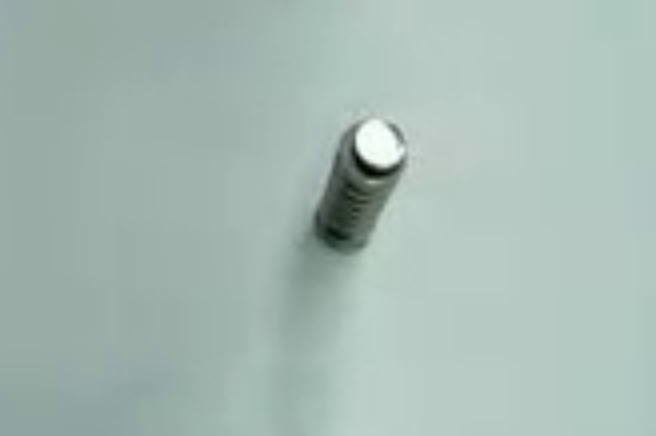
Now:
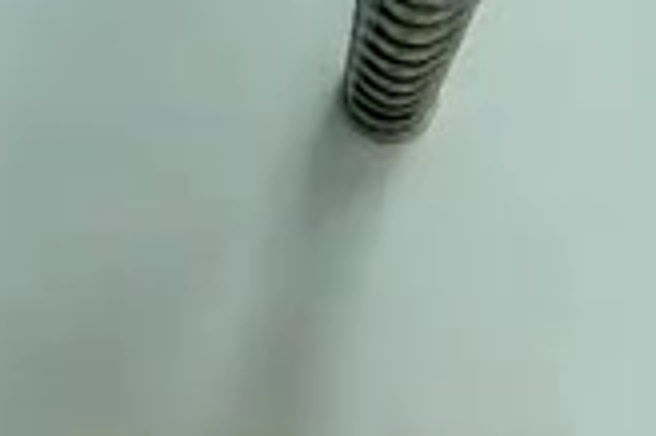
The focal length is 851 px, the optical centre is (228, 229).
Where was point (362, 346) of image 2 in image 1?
[334, 376]
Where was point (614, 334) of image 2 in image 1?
[491, 362]
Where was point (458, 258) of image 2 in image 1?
[390, 320]
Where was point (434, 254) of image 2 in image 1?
[376, 318]
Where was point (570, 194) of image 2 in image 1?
[459, 277]
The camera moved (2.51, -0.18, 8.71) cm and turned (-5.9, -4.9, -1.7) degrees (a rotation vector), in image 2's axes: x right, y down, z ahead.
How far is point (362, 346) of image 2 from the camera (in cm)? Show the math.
In image 1: (334, 376)
Lens distortion: small
With the camera's turn undone = (334, 376) rotated by (5.9, 4.9, 1.7) degrees = (404, 293)
Shift in y = 293 − 346 = -53 px
Pixels from centre = 293 − 229 = 64 px
Depth = (focal length × move down − pixels from centre × move ahead) / shift = (851 × (-0.18) − 64 × 8.71) / (-53) = (-153.18 − 557.44) / (-53) = -710.62 / (-53) = 13.4 cm
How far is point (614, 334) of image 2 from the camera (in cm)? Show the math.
In image 1: (491, 362)
Lens distortion: too large to triangulate
Estimated depth ≈ 13.6 cm
